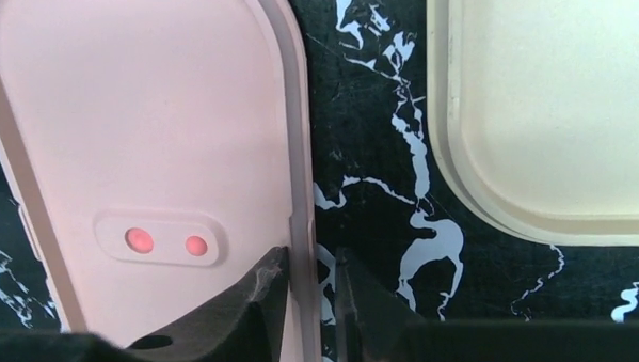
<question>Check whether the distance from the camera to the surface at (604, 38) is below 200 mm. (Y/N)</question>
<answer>Y.</answer>
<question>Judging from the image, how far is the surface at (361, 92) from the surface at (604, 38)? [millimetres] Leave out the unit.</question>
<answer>59</answer>
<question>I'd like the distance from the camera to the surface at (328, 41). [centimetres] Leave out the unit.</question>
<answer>12.4</answer>
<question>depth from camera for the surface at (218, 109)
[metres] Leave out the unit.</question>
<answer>0.133</answer>
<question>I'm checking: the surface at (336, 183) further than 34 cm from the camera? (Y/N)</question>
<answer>N.</answer>
